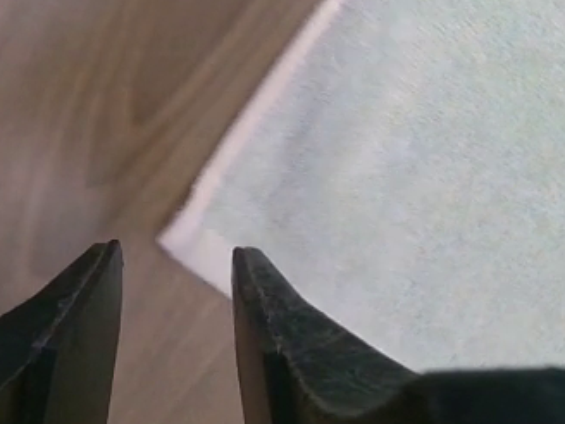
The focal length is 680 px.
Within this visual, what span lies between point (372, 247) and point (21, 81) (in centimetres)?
11.8

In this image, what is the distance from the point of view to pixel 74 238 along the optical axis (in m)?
0.200

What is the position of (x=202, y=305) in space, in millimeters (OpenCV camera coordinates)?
(-26, 30, 215)

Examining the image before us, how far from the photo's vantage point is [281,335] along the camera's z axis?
9.4cm

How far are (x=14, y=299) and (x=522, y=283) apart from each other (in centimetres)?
16.4

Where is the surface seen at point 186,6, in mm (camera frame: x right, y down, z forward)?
(-27, -58, 185)

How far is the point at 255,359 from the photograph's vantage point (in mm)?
93

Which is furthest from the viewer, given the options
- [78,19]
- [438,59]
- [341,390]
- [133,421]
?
[133,421]

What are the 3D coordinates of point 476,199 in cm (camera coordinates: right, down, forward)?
(6.0, -0.4, 22.0)

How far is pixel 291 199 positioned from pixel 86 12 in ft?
0.268

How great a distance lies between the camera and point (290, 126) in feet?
0.661

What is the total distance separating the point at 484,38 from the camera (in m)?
0.204

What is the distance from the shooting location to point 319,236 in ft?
0.703

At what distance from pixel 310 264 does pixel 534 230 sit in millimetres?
73

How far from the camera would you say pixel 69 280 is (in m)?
0.117

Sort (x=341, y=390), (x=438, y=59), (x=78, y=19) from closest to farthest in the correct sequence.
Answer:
(x=341, y=390) < (x=78, y=19) < (x=438, y=59)

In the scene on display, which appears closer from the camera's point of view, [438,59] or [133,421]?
[438,59]

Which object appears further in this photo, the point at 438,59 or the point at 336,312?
the point at 336,312

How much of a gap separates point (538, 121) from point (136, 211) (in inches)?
4.95

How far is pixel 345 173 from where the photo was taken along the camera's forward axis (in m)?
0.209

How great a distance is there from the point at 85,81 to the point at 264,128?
2.12 inches

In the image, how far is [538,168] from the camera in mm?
220

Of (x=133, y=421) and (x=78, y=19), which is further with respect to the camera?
(x=133, y=421)
